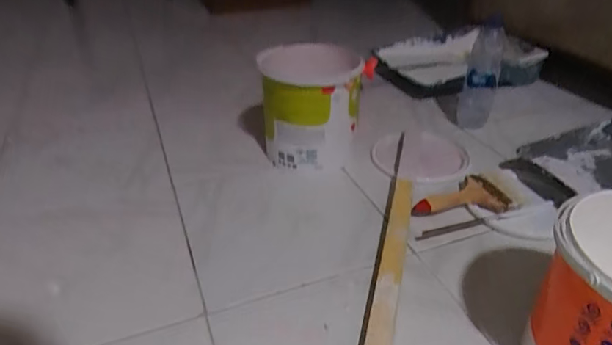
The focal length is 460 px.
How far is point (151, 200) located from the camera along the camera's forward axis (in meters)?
0.783

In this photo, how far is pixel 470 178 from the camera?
0.801m

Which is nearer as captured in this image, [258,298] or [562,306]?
[562,306]

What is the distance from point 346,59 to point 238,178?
12.10 inches

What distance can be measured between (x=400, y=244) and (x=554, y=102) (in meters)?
0.774

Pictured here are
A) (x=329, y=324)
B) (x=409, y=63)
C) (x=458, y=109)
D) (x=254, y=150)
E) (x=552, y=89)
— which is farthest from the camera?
(x=409, y=63)

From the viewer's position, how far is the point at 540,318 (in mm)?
474

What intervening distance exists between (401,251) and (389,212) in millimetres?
98

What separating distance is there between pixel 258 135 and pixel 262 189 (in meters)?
0.244

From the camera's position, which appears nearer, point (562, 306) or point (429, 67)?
point (562, 306)

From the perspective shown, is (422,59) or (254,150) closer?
(254,150)

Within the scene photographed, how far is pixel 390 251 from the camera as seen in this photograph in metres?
0.656

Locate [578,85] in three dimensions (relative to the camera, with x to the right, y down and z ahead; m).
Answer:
(0.710, -0.227, 1.198)

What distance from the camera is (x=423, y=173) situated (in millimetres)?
898

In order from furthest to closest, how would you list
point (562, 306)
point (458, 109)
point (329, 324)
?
point (458, 109) > point (329, 324) > point (562, 306)

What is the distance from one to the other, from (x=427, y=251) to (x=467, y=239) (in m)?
0.072

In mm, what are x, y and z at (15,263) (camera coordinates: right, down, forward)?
(-412, 129, 653)

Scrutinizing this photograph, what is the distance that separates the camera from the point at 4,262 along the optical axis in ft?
2.160

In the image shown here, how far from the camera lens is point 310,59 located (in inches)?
32.31

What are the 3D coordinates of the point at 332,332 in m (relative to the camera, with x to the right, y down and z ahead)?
(0.032, 0.193, 0.558)

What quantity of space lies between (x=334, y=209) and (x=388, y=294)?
0.651 feet

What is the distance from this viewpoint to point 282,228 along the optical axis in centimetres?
76.6

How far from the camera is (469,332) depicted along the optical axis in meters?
0.563
